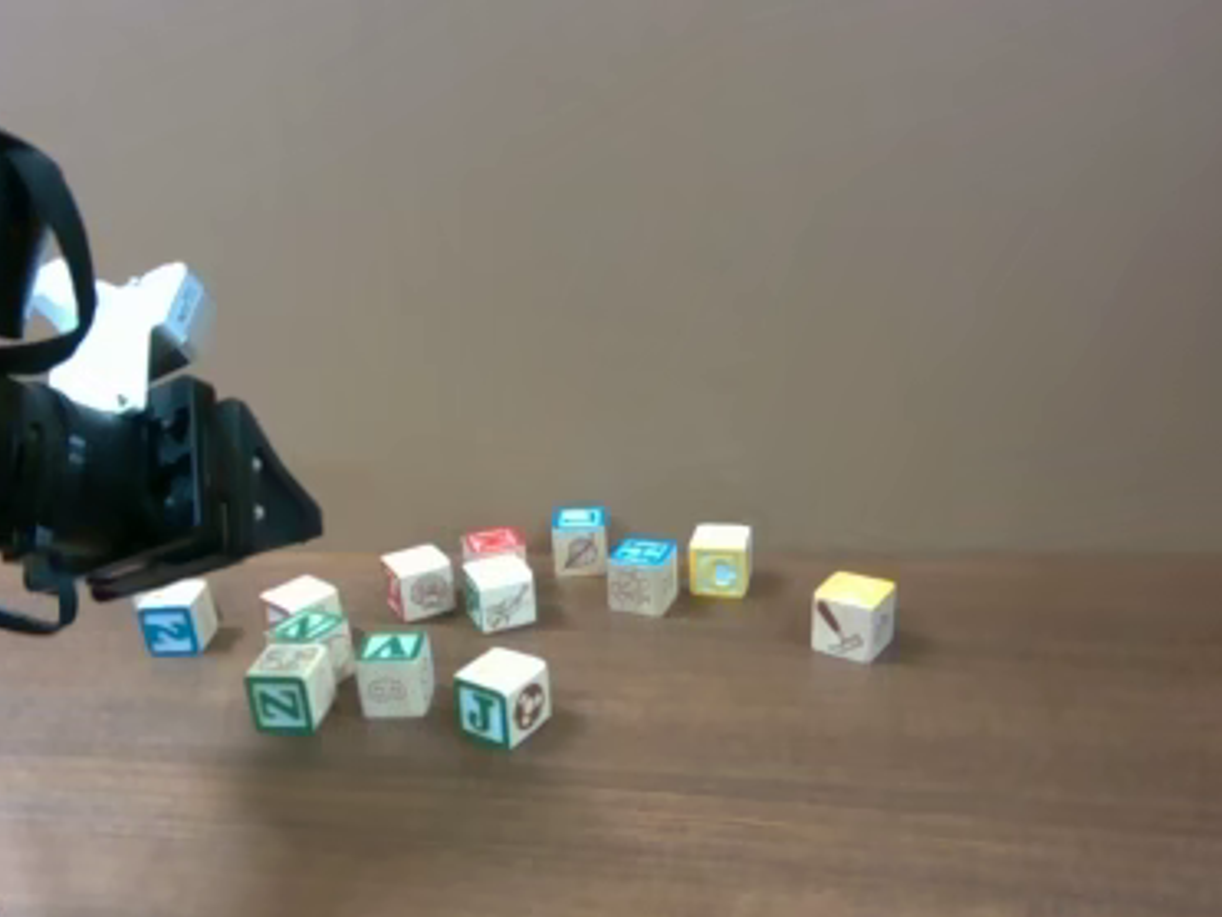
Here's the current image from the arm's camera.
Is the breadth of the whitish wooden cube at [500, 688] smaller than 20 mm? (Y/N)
N.

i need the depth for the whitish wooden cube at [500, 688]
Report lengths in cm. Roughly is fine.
Looks like 45 cm.

